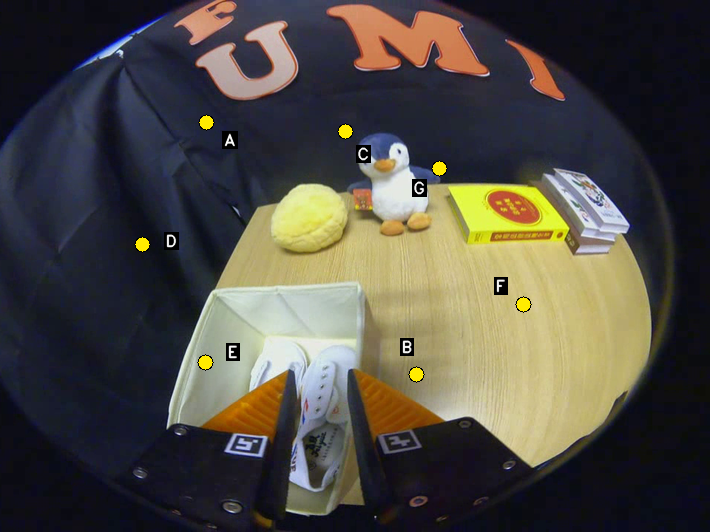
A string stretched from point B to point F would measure 0.231 metres.
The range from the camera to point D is 0.595 metres.
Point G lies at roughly 0.648 metres from the camera.
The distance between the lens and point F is 0.342 metres.
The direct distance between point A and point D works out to 0.543 metres.
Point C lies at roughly 0.604 metres from the camera.
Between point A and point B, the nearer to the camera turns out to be point B.
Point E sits 0.229 metres from the camera.
